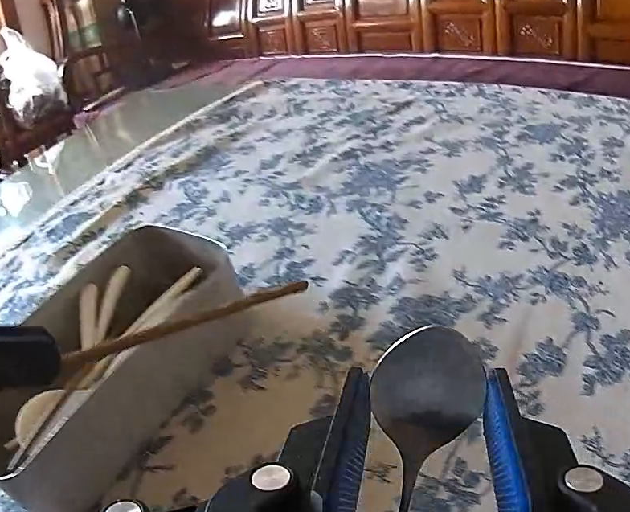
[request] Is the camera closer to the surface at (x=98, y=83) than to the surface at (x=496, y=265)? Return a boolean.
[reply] False
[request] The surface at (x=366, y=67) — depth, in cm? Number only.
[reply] 125.3
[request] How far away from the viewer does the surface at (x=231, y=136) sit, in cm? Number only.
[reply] 66.6
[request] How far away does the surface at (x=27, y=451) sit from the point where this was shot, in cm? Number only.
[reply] 22.8
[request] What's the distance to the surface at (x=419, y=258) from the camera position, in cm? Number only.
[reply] 35.4
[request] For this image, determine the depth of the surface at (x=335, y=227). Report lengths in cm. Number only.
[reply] 41.5
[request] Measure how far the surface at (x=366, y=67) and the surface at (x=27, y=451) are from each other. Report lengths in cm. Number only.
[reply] 122.5
